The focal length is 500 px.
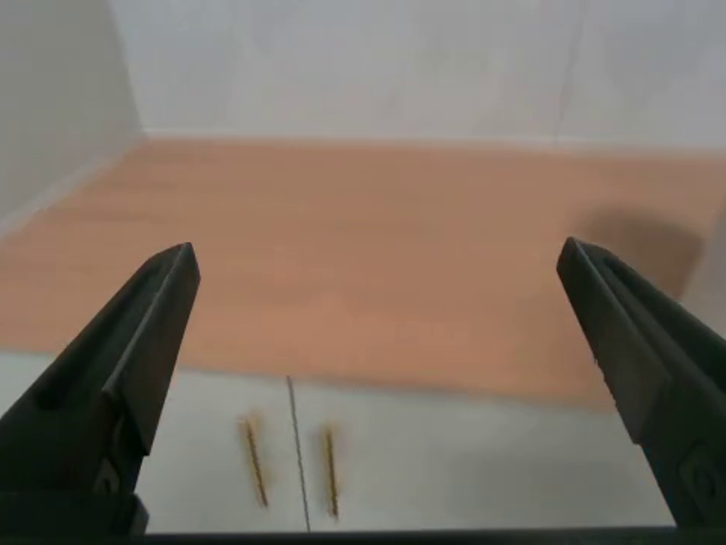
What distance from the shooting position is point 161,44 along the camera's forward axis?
808mm

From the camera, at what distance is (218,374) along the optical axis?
1.363ft

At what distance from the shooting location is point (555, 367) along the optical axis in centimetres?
38.9

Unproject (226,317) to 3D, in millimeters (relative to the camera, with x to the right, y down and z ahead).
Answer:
(-125, 40, 441)

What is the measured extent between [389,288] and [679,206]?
0.42m

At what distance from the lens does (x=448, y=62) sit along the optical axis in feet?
2.56

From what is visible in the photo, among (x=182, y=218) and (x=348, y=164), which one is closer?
(x=182, y=218)

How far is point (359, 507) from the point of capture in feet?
1.75

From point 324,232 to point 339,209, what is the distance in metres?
0.06

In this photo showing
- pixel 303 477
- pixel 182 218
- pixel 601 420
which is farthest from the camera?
pixel 182 218

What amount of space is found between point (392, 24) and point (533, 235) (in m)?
0.41

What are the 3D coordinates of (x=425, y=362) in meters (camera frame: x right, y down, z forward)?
(0.049, 0.072, 0.394)

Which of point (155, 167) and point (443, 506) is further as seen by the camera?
point (155, 167)

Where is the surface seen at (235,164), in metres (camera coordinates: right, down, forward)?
(-0.202, -0.169, 0.767)

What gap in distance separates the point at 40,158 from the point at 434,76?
1.953 feet

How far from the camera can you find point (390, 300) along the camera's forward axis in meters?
0.46

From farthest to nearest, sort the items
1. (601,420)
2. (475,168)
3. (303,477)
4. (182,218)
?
1. (475,168)
2. (182,218)
3. (303,477)
4. (601,420)

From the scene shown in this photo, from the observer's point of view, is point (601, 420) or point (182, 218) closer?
point (601, 420)

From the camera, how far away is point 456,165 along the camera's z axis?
2.479 ft

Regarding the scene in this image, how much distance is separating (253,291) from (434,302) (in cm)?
17.4

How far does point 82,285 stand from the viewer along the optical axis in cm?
48.5

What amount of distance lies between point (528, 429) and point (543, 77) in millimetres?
585

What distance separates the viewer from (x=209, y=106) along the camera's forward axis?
857 mm
